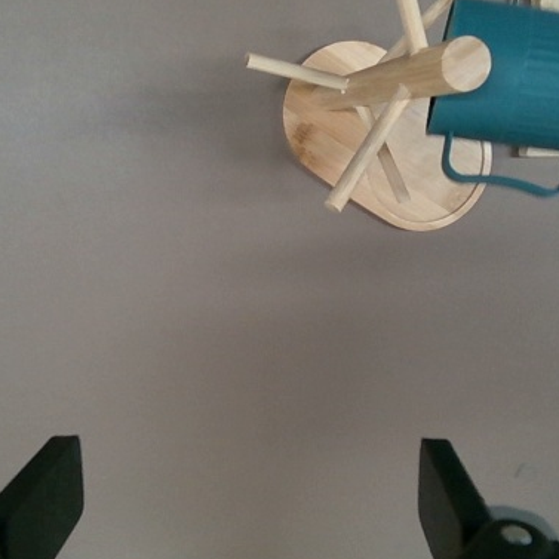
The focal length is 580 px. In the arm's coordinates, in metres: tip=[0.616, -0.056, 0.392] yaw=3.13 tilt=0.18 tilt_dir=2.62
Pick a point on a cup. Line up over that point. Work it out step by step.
Cup: pixel (540, 71)
Going straight down, the gripper lands at: (211, 251)
Offset right in the image ~ 0.161 m
Offset up in the image ~ 0.128 m
Image right, in the arm's axes = (cos(yaw), sin(yaw)) = (cos(3.13), sin(3.13)) = (-1.000, 0.012)
Image up, in the arm's axes = (-sin(yaw), cos(yaw)) = (-0.012, -1.000)
Move = offset right * image right + offset up * image up = 0.161 * (-1.000, 0.012) + 0.128 * (-0.012, -1.000) = (-0.163, -0.126) m
Goal = tip + move = (0.616, -0.056) + (-0.163, -0.126) = (0.453, -0.182) m
Length of the move = sqrt((-0.163)**2 + (-0.126)**2) = 0.206 m
Lined up to begin with (within 0.02 m)? 0.206 >= 0.02, so no
